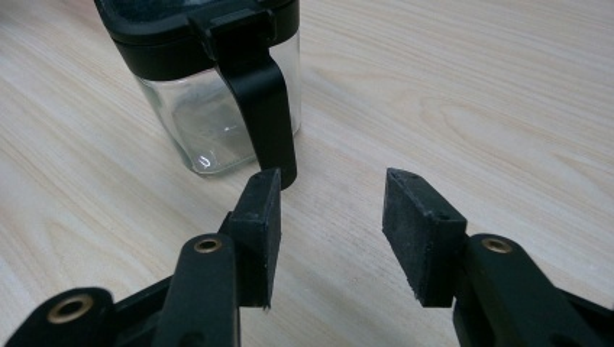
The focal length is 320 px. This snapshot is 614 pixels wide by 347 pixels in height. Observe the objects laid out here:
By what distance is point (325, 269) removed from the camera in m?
0.143

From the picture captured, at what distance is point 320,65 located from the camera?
227 mm

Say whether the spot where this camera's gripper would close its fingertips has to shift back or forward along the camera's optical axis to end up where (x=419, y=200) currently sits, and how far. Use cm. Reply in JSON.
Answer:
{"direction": "back", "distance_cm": 3.3}

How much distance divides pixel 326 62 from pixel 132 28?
14.6cm

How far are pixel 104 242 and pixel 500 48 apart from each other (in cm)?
29.0

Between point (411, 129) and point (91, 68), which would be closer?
point (411, 129)

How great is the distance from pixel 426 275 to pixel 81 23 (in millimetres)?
324

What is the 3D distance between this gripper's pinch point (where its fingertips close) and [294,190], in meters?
0.057

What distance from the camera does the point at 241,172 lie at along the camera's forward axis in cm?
17.4

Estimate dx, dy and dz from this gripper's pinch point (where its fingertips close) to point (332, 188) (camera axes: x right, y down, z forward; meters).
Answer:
(0.005, 0.002, 0.055)

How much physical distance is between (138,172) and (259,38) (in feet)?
0.364

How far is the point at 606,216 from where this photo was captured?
0.156 m

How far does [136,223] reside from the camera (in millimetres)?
157

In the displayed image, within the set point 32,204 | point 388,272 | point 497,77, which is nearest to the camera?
point 388,272

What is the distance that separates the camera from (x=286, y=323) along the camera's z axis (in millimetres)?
130

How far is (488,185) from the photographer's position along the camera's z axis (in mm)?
167

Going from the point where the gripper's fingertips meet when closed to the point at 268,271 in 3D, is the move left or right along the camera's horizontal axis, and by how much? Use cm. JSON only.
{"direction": "left", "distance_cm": 1.8}

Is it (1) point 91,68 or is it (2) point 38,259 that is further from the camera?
(1) point 91,68

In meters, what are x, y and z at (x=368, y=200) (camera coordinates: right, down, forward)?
(0.032, 0.014, 0.163)

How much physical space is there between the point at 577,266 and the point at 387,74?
0.152 meters

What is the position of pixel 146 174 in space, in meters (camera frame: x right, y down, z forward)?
(-0.088, 0.001, 0.174)

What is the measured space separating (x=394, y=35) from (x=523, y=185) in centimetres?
14.9

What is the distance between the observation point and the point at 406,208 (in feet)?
0.276

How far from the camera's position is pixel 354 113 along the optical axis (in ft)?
0.653

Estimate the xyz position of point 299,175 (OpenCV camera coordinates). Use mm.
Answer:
(-4, 1, 172)

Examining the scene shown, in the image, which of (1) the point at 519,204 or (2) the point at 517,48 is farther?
(2) the point at 517,48

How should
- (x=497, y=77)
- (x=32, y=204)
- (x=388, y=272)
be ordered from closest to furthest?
(x=388, y=272)
(x=32, y=204)
(x=497, y=77)
